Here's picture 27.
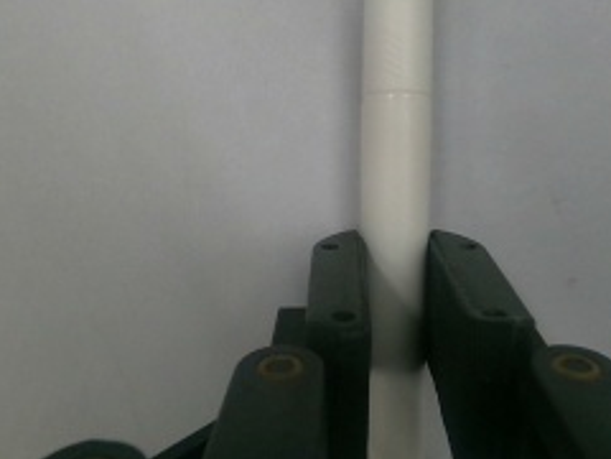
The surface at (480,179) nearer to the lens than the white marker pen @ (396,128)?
No.
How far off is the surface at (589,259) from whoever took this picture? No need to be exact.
11 cm.
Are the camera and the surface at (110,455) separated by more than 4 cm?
Yes.
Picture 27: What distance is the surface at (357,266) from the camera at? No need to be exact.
8 cm.
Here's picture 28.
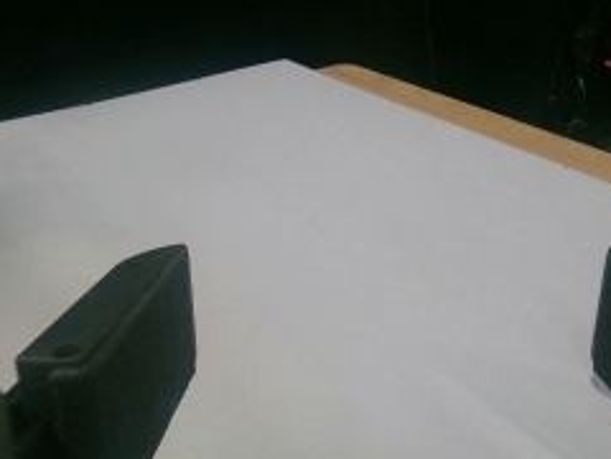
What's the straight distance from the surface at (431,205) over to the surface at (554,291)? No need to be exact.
11 cm.
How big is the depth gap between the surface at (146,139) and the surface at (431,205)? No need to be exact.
12 cm.
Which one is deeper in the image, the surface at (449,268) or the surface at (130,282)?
The surface at (449,268).
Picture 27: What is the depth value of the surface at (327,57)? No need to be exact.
11 cm.
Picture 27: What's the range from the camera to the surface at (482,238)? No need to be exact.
11 cm.
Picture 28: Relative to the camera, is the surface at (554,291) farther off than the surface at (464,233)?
No.
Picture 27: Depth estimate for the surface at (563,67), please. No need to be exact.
11 cm.
